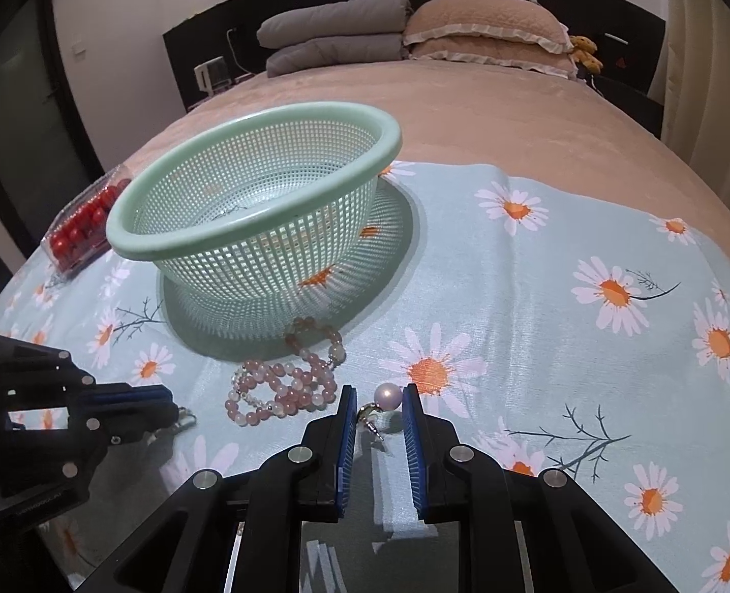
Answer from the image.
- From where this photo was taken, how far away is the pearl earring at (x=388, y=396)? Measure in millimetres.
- In this image, the depth of the pearl earring at (x=388, y=396) is roughly 123 millimetres.
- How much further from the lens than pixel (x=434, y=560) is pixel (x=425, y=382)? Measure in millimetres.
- Behind pixel (x=434, y=560), at a greater camera distance, sits pixel (x=425, y=382), by 59 millimetres.
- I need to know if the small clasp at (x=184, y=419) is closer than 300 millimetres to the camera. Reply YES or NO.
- YES
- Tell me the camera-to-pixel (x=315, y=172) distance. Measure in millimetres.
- Along the camera's viewing axis, pixel (x=315, y=172) is 279 millimetres out.
